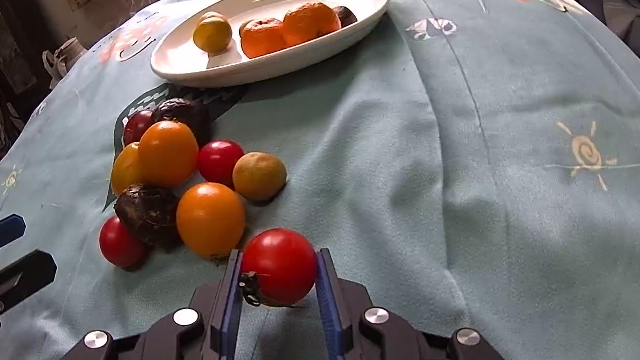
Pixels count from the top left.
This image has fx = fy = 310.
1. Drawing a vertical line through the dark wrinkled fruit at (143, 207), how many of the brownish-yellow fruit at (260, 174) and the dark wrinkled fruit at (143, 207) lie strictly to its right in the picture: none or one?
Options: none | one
one
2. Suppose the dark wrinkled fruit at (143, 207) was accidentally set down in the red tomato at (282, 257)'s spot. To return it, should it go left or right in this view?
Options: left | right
left
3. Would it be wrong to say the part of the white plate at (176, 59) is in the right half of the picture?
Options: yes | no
yes
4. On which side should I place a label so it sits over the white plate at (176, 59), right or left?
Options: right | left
left
